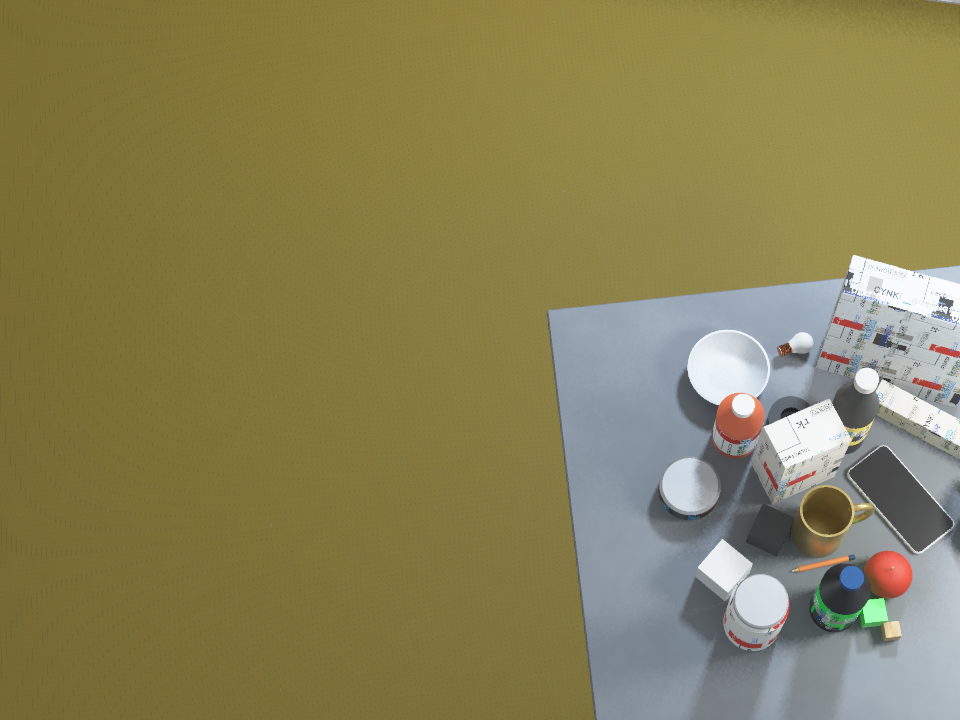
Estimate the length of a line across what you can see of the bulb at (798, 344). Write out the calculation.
True size ≈ 5.1 cm
Edge pixels: (779, 354), (811, 338)
Size in the image = √((811 - 779)² + (354 - 338)²) = 36 px
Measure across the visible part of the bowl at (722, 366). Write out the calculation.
True size ≈ 11.5 cm
Edge pixels: (688, 373), (767, 358)
Size in the image = √((767 - 688)² + (373 - 358)²) = 80 px
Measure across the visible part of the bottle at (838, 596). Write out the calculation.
True size ≈ 6.3 cm
Edge pixels: (819, 584), (860, 611)
Size in the image = √((860 - 819)² + (611 - 584)²) = 49 px
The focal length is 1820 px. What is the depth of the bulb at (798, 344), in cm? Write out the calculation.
Distance = focal length · true size / size in the image = 1820 · 5.1 / 36 = 257.8 cm
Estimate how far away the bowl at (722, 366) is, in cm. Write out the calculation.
Distance = focal length · true size / size in the image = 1820 · 11.5 / 80 = 261.6 cm
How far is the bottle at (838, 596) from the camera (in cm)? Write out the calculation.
Distance = focal length · true size / size in the image = 1820 · 6.3 / 49 = 234.0 cm
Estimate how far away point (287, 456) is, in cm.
344.2
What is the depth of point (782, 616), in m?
2.339
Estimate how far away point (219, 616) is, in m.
3.341
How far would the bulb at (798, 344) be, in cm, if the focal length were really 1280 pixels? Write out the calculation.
Distance = focal length · true size / size in the image = 1280 · 5.1 / 36 = 181.3 cm
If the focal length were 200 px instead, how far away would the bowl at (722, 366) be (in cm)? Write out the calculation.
Distance = focal length · true size / size in the image = 200 · 11.5 / 80 = 28.8 cm
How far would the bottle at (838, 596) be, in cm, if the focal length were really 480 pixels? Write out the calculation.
Distance = focal length · true size / size in the image = 480 · 6.3 / 49 = 61.7 cm
